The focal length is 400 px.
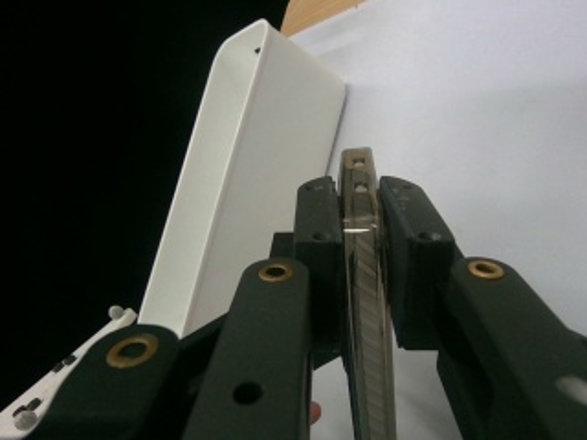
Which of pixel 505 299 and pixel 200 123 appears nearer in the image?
pixel 505 299

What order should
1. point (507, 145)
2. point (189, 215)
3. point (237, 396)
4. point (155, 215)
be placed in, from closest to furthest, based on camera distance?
point (237, 396), point (507, 145), point (189, 215), point (155, 215)

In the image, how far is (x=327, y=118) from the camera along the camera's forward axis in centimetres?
34.5

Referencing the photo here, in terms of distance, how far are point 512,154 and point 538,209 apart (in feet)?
0.124

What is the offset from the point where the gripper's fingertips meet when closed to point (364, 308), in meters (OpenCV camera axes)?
(-0.004, 0.012, -0.030)

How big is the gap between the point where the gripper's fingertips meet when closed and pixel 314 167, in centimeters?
23.7

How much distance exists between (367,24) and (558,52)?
0.198m

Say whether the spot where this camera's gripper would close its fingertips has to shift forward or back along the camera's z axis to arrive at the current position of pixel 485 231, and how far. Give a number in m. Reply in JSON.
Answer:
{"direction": "forward", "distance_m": 0.110}

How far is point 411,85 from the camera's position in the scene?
0.300 meters

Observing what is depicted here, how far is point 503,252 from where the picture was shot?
8.23 inches

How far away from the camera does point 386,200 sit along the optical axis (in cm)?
9.4

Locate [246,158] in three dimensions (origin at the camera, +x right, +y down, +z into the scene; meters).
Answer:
(-0.034, -0.046, 0.300)

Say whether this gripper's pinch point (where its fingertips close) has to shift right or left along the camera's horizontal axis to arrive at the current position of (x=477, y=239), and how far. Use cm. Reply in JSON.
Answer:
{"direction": "right", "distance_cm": 8.9}

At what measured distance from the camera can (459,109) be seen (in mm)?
258

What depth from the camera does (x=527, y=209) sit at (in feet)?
0.669

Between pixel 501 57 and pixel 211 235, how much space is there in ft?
0.743

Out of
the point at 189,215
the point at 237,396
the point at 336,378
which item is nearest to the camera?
the point at 237,396

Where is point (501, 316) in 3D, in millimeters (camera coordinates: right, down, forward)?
(32, 15, 58)

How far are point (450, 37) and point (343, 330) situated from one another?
0.273 metres

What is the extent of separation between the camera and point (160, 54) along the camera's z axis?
40.69 inches

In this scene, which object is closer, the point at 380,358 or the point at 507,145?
the point at 380,358

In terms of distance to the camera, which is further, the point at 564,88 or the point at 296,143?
the point at 296,143

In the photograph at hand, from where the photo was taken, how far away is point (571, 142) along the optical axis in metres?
0.194

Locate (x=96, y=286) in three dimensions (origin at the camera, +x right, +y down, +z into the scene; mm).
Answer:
(-503, 172, 1065)

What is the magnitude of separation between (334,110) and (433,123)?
0.341 feet

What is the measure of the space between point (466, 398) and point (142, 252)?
44.62 inches

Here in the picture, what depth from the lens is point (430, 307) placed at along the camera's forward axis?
0.077m
